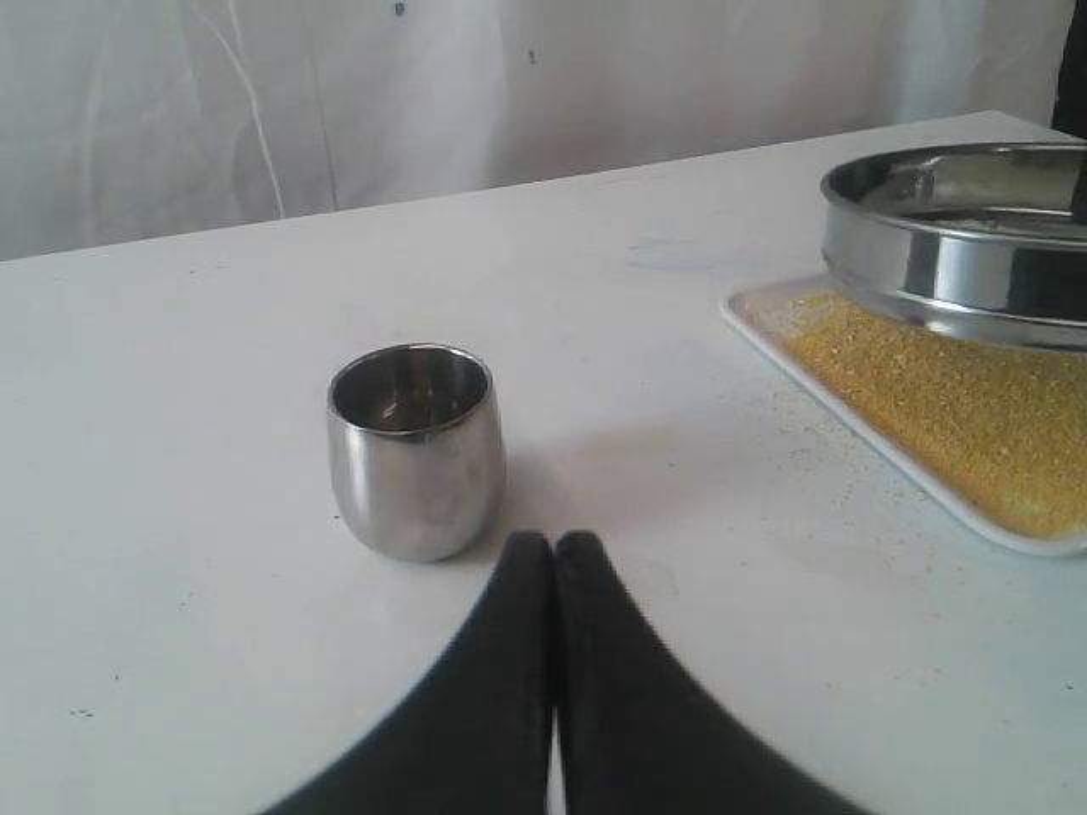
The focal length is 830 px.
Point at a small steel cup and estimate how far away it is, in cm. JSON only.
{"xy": [415, 447], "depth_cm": 31.2}
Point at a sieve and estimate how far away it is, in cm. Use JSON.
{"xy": [951, 262], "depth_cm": 30.8}
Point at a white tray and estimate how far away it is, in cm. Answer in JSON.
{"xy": [884, 444], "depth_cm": 41.5}
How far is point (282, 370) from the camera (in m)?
0.490
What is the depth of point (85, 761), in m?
0.274
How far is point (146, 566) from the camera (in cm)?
35.2
